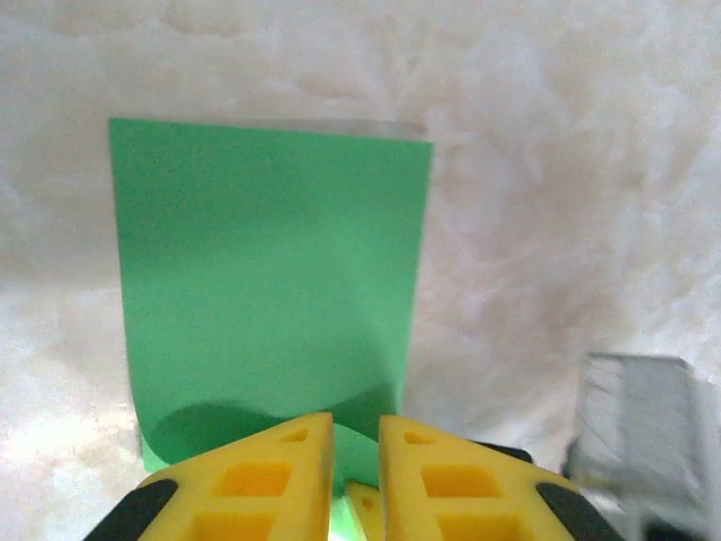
I want to know how far the spot at pixel (208, 264) is from the camera. In centimeters, please.
=> 12.9 cm
Distance of the paper at (270, 282) from the lens (centimeters)?
=> 14.0 cm
the depth at the blurred grey block at (637, 428) (centimeters)?
=> 9.8 cm
How far away from the viewer does the spot at pixel (205, 51) sit (centimeters)?
=> 11.4 cm
